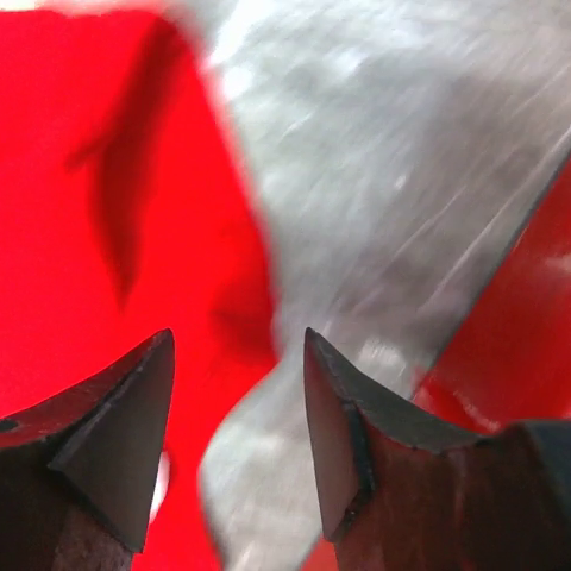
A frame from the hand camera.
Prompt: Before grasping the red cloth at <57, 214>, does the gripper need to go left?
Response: Yes.

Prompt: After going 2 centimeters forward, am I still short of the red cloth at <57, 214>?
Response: Yes.

